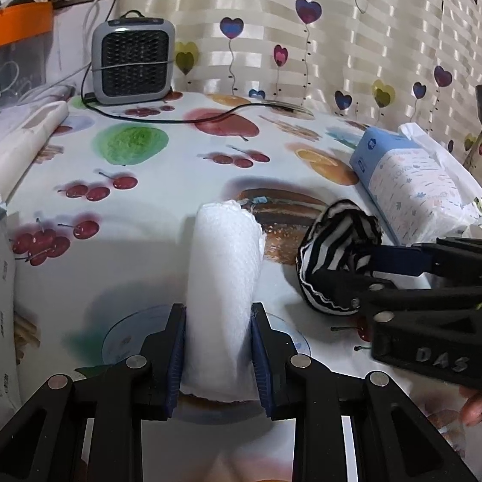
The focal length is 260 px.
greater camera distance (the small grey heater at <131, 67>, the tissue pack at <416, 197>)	small grey heater
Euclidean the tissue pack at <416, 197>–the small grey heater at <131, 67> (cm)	36.7
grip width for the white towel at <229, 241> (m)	0.028
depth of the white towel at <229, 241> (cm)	12.6
